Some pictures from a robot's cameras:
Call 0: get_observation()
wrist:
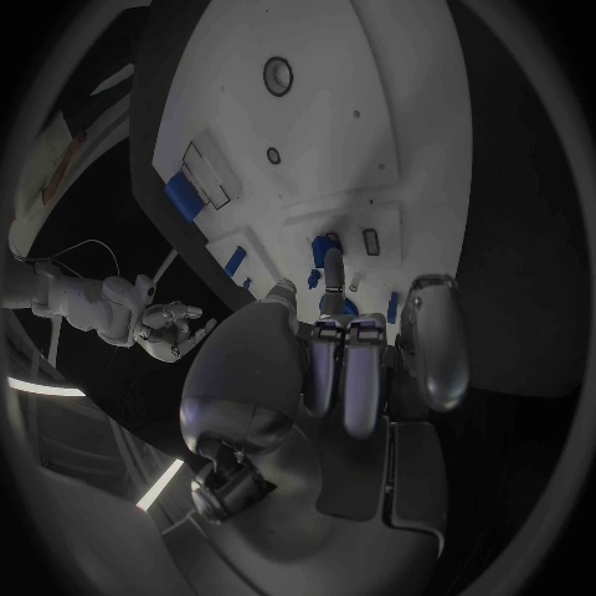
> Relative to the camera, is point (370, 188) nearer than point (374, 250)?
yes
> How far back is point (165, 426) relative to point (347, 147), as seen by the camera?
65.2 centimetres
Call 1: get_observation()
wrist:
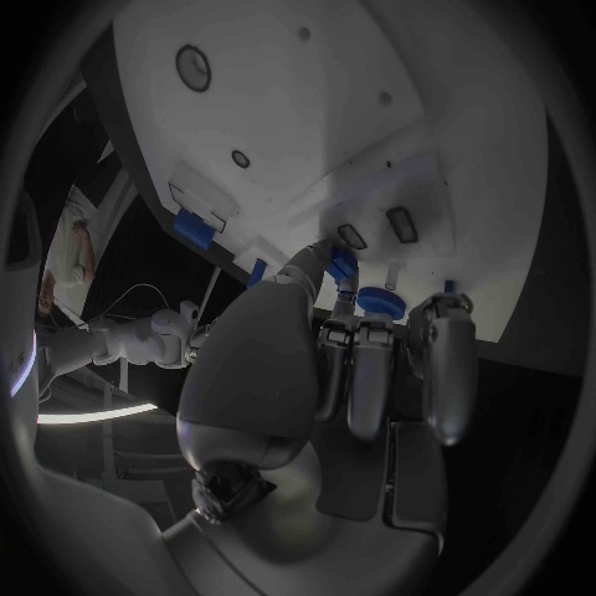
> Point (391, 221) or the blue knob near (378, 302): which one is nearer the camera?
point (391, 221)
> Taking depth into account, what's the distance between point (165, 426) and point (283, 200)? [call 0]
123.9 centimetres
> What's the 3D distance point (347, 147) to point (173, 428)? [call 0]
129.3 centimetres
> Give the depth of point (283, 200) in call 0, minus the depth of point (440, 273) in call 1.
4.5 centimetres
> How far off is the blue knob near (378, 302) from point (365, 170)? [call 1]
12.6 centimetres
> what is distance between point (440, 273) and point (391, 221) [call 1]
5.9 centimetres
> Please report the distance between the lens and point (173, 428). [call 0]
76.1 centimetres
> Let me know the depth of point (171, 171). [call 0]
17.6 centimetres
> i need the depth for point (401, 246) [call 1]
8.9 centimetres
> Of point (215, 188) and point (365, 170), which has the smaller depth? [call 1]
point (365, 170)
